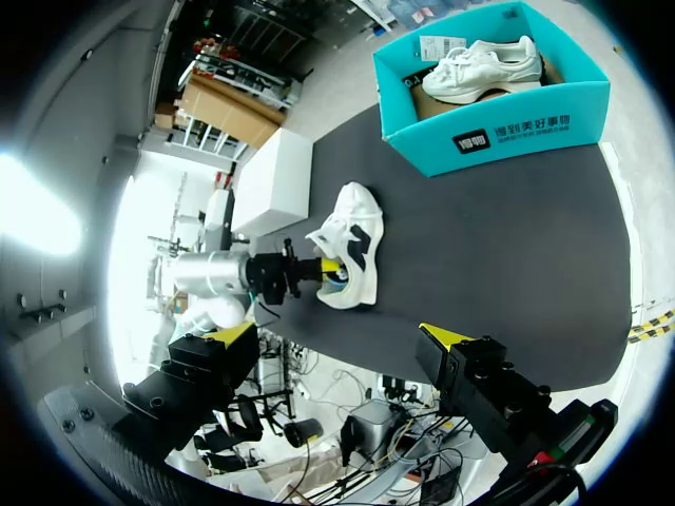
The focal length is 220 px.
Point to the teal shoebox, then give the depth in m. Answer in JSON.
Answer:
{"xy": [497, 104], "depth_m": 0.186}

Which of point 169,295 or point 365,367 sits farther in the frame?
point 169,295

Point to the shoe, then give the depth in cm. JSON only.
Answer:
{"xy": [348, 248], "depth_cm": 44.6}

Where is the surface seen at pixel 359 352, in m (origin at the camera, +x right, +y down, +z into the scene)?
(0.047, 0.243, 0.483)

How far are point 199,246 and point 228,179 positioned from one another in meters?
2.862

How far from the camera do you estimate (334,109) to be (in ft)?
6.920

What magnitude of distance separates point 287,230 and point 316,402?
1.631 meters

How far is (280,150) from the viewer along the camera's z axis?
0.648 metres

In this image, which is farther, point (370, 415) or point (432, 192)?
point (370, 415)

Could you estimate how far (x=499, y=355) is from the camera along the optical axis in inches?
2.17

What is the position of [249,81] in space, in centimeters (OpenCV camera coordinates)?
(-135.0, -252.0, 246.5)

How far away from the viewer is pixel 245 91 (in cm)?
266.7

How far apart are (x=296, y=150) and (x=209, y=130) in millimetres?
4218

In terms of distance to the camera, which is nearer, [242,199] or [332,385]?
[242,199]

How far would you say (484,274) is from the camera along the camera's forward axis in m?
0.315

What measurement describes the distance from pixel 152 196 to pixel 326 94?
3932 mm

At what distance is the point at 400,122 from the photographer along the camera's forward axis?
0.353m

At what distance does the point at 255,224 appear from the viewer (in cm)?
75.4

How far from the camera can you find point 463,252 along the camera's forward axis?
349 millimetres
